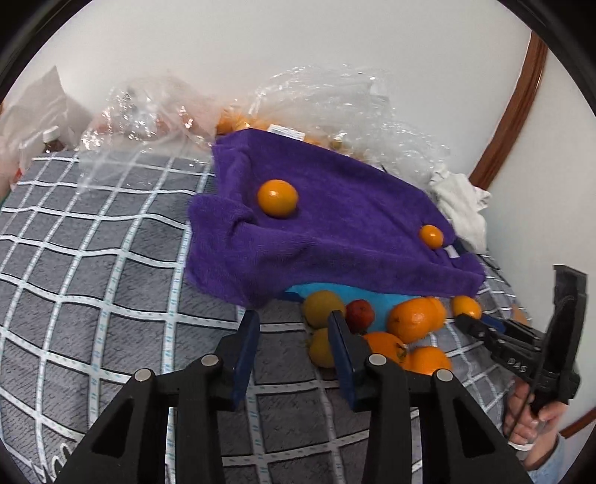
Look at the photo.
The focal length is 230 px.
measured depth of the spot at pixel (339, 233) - 22.0 cm.
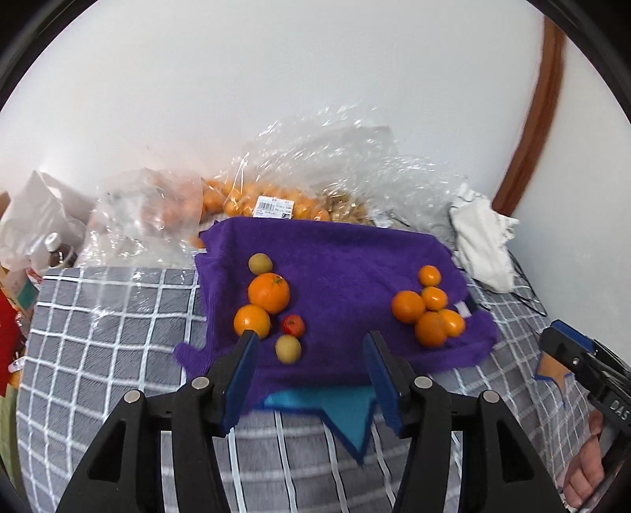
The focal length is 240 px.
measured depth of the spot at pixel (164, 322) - 21.3 cm.
